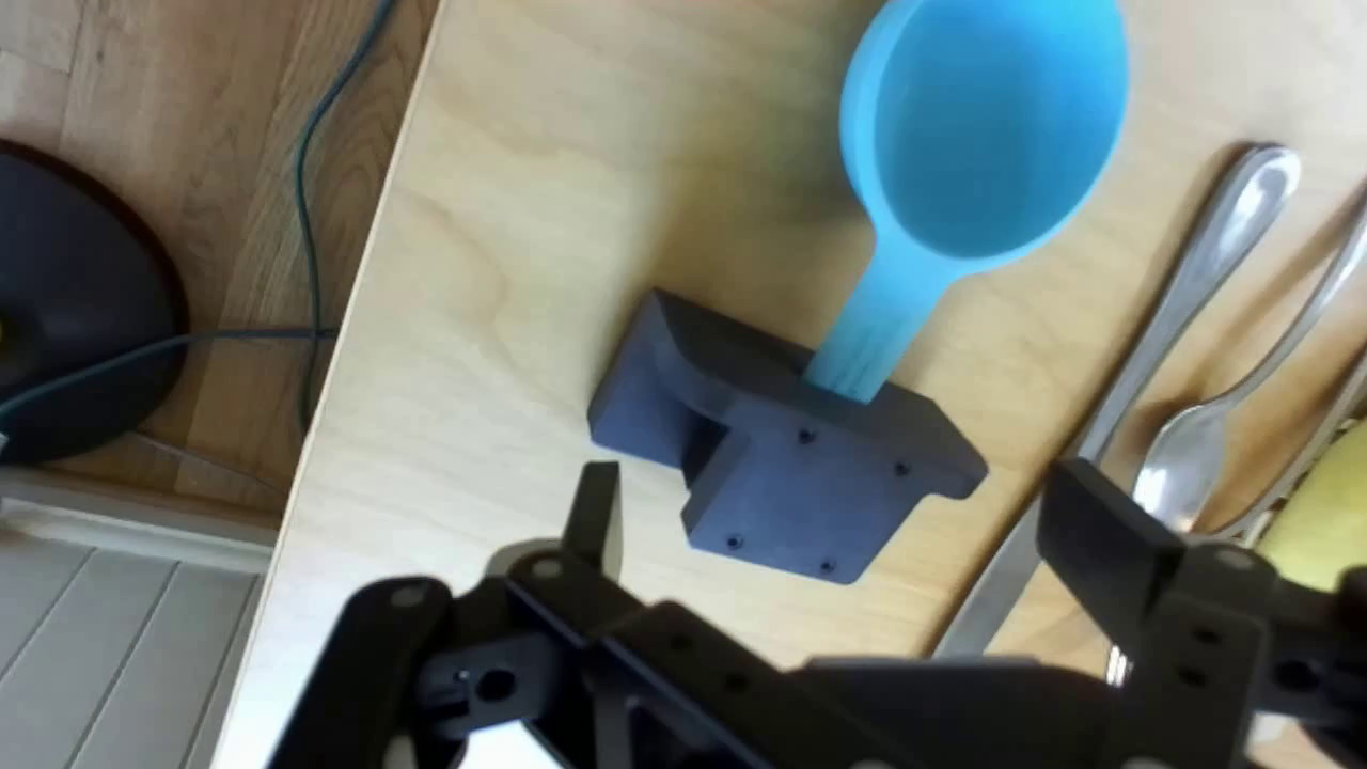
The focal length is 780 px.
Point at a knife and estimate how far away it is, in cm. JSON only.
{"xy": [1185, 299], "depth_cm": 25.4}
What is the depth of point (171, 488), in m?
0.98
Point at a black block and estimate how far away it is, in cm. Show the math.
Pixel: (806, 502)
Edge pixels: (599, 386), (909, 513)
Size in the image = √((909 − 599)² + (513 − 386)²) = 335 px
Actual size ≈ 8.6 cm
Distance = focal length × actual size / size in the image = 780 × 8.6 / 335 = 20.0 cm
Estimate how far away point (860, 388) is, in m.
0.20
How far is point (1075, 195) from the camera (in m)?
0.19
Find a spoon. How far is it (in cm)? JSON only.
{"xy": [1185, 458], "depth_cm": 27.5}
